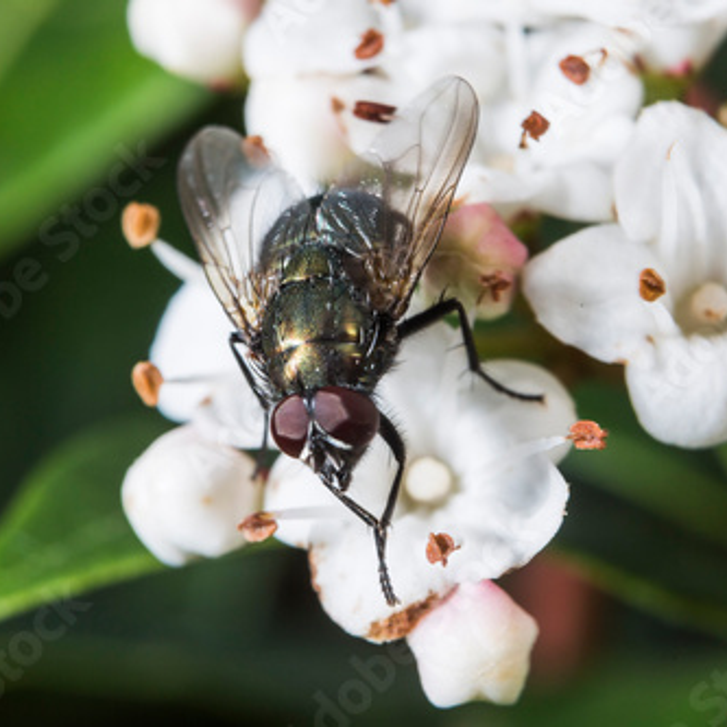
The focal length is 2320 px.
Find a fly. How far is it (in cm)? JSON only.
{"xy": [332, 280], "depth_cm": 5.1}
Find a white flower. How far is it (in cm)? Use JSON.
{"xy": [690, 282], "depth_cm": 5.3}
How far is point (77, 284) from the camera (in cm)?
6.7
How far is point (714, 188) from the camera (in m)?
0.052
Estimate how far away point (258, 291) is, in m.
0.052
